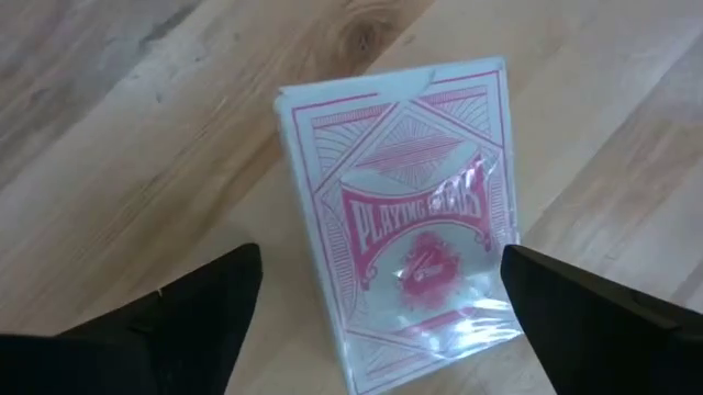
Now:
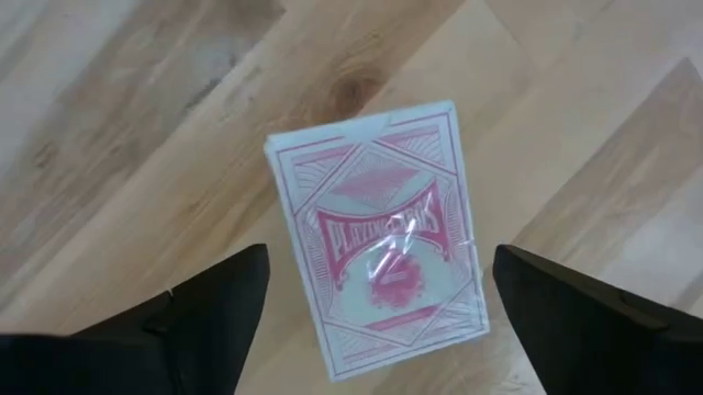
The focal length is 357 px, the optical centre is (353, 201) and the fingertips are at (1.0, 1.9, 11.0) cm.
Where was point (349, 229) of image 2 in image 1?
[379, 213]
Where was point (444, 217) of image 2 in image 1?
[487, 198]
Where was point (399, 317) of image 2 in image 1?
[432, 320]
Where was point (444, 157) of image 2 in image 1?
[490, 125]
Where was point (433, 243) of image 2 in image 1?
[474, 229]
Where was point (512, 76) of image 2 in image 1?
[543, 31]
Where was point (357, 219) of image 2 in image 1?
[389, 201]
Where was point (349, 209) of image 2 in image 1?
[380, 187]
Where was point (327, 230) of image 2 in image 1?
[353, 214]
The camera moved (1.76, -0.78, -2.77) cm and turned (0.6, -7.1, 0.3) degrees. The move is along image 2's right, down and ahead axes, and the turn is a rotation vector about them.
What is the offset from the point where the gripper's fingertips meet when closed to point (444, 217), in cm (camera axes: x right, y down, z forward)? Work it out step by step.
In image 1: (487, 198)
Lens distortion: small
Without the rotation = (487, 198) rotated by (-0.6, 7.1, -0.3) degrees = (540, 201)
Shift in x = 540 - 444 = 96 px
Pixels from centre = 540 - 353 = 187 px
Depth = (focal length × move right - pixels from centre × move ahead) / shift = (357 × 1.76 - 187 × (-2.77)) / 96 = (628.32 - (-517.99)) / 96 = 1146.31 / 96 = 11.9 cm
Right of the camera = (x - centre x) × depth / focal length = (444 - 353) × 11.9 / 357 = 3.0 cm
Down from the camera = (y - centre y) × depth / focal length = (217 - 201) × 11.9 / 357 = 0.5 cm
From the fingertips = (right, down, depth) - fingertips = (3.0, 0.5, 11.9) - (1.0, 1.9, 11.0) = (2.0, -1.4, 0.9) cm
Would closing now pinch that exact spot? maybe
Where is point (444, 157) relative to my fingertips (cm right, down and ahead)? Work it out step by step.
In image 1: (490, 125)
Lens distortion: small
Without the rotation = (490, 125) rotated by (-0.6, 7.1, -0.3) degrees = (543, 124)
Shift in x = 543 - 444 = 99 px
Pixels from centre = 543 - 353 = 190 px
Depth = (focal length × move right - pixels from centre × move ahead) / shift = (357 × 1.76 - 190 × (-2.77)) / 99 = (628.32 - (-526.3)) / 99 = 1154.62 / 99 = 11.7 cm
Right of the camera = (x - centre x) × depth / focal length = (444 - 353) × 11.7 / 357 = 3.0 cm
Down from the camera = (y - centre y) × depth / focal length = (157 - 201) × 11.7 / 357 = -1.4 cm
From the fingertips = (right, down, depth) - fingertips = (3.0, -1.4, 11.7) - (1.0, 1.9, 11.0) = (2.0, -3.3, 0.7) cm
Would closing now pinch that exact spot? no
